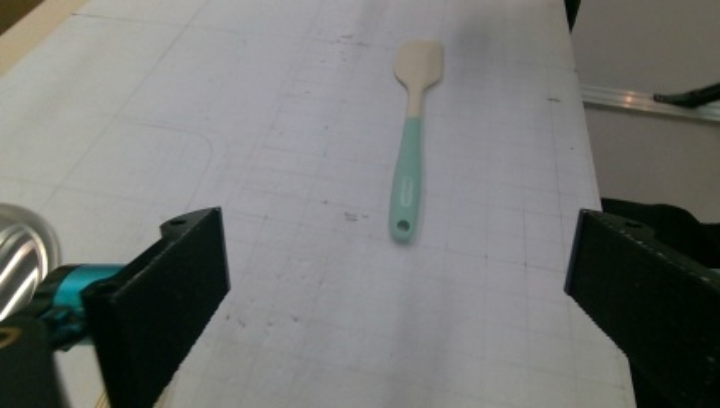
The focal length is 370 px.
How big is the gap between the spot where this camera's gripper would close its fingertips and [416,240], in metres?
0.125

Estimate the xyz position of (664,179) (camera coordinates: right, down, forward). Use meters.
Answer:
(0.856, -0.068, 1.029)

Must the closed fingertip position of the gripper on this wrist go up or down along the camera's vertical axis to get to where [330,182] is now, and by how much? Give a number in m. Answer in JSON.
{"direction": "up", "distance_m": 0.022}

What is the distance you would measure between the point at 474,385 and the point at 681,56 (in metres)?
1.643

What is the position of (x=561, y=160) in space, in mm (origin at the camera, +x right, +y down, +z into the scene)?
(146, -31, 267)

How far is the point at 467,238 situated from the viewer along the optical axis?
23.4 cm

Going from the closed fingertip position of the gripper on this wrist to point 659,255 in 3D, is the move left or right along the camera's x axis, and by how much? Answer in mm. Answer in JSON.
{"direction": "right", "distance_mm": 49}

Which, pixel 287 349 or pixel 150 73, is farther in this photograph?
pixel 150 73

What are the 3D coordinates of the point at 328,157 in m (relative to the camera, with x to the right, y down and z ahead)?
(-0.023, -0.034, 0.272)

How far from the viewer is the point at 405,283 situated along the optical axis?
219mm

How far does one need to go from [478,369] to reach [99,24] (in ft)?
1.511

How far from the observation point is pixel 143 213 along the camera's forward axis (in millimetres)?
249

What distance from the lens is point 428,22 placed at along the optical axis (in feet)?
1.193

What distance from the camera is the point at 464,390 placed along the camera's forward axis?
0.615 ft

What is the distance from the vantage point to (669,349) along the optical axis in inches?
2.69

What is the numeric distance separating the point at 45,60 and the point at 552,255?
1.509 ft

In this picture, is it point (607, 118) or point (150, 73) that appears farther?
point (607, 118)

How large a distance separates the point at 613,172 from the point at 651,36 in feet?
2.263

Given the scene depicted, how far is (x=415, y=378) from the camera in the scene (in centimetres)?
19.1

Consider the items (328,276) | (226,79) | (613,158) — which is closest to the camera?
(328,276)

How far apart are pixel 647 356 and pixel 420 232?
0.544 feet

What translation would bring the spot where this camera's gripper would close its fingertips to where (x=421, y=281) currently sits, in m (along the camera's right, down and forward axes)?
(0.027, 0.039, 0.106)

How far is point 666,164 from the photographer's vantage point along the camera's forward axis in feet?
3.464

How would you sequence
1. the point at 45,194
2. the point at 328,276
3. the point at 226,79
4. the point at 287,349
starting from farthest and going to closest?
the point at 226,79
the point at 45,194
the point at 328,276
the point at 287,349

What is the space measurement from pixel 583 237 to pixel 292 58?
305mm

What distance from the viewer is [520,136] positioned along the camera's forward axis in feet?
0.918

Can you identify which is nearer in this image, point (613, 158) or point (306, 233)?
point (306, 233)
